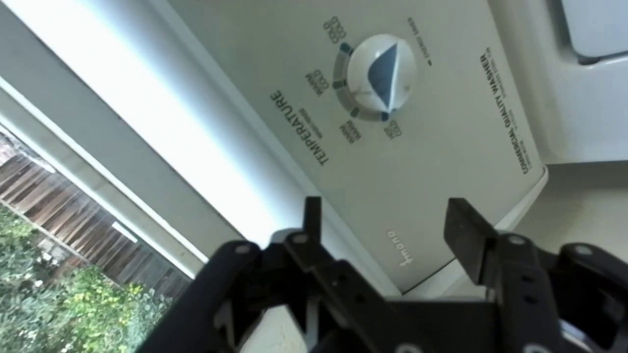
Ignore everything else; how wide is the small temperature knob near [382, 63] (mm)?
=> 38
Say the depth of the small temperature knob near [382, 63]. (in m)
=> 0.185
